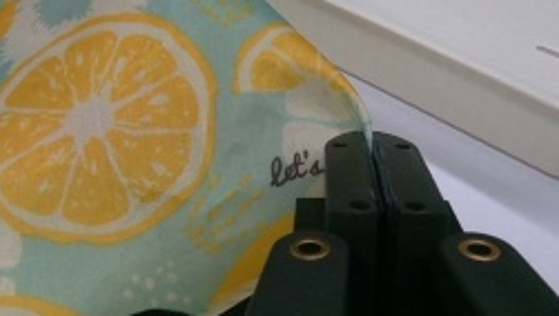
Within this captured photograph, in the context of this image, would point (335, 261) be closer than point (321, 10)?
Yes

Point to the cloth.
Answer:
(76, 132)

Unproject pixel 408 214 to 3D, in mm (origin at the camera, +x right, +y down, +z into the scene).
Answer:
(21, 9, 77)

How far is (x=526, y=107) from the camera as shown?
0.529ft

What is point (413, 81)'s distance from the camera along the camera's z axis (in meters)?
0.195

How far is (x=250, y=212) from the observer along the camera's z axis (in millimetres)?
118

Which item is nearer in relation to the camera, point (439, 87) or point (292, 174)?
point (292, 174)

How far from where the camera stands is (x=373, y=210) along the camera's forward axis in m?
0.079

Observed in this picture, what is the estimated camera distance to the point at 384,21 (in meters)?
0.187

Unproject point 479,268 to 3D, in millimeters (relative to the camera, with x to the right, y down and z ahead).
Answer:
(28, 16, 66)

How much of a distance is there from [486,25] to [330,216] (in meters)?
0.195

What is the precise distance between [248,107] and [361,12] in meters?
0.090

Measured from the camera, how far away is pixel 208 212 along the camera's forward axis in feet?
0.388

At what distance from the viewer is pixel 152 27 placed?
0.450ft

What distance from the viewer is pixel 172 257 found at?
0.374 ft

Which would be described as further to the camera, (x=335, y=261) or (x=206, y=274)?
(x=206, y=274)

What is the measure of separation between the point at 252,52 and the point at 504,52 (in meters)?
0.147
